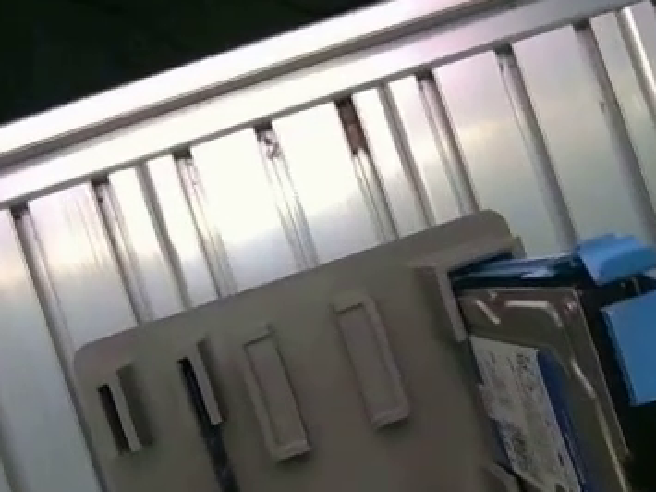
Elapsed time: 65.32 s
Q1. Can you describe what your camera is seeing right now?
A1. A grey-brown plastic panel with slots stands in front of a shiny ribbed metal surface, with what looks like a hard drive with blue plastic parts at the right.

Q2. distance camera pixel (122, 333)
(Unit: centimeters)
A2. Approximately 32.9 centimeters.

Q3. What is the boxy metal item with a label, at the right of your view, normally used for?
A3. It looks like a hard drive, which is normally used for storing computer data.

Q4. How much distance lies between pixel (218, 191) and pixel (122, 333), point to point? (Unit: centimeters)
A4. Approximately 7.9 centimeters.

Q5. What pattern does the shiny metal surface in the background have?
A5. Parallel ridges or grooves

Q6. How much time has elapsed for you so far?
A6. 65.32 s

